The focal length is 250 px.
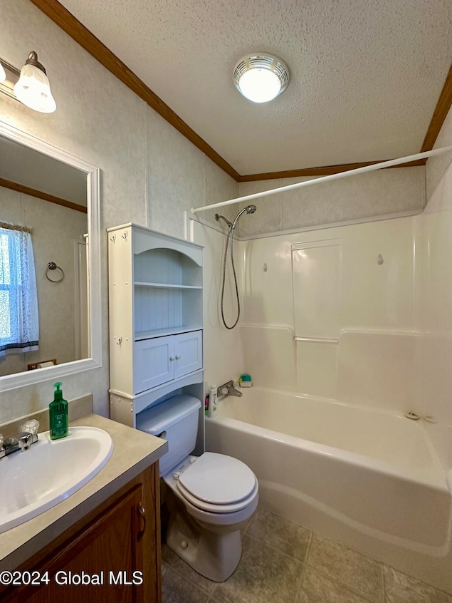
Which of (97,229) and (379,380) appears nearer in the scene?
(97,229)

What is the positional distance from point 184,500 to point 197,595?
425 mm

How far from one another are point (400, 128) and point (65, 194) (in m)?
2.05

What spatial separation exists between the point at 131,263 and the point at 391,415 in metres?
2.22

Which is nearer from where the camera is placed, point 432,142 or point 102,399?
point 102,399

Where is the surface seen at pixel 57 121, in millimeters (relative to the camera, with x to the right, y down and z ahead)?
(-759, -808, 1126)

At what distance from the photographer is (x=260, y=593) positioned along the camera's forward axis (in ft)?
3.94

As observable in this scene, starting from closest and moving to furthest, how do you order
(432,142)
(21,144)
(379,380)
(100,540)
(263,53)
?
1. (100,540)
2. (21,144)
3. (263,53)
4. (432,142)
5. (379,380)

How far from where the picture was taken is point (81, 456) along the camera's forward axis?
0.96 meters

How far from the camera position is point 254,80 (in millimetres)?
1292

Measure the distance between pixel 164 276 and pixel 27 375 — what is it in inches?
36.1

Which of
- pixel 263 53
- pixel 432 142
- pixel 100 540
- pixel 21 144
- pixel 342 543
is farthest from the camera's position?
pixel 432 142

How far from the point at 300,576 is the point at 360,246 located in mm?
2169

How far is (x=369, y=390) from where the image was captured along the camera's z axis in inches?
82.6

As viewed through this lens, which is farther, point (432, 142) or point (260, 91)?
point (432, 142)

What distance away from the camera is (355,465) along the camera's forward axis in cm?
139

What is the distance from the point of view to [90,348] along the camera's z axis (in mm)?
1244

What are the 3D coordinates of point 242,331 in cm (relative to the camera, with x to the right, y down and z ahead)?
(17, 31, 264)

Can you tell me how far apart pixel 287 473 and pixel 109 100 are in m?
2.40

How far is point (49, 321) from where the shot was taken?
1117 millimetres

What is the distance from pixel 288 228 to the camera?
241cm

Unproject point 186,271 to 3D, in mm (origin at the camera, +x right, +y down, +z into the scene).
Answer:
(-291, -216, 1825)

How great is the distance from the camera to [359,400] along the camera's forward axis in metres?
2.14
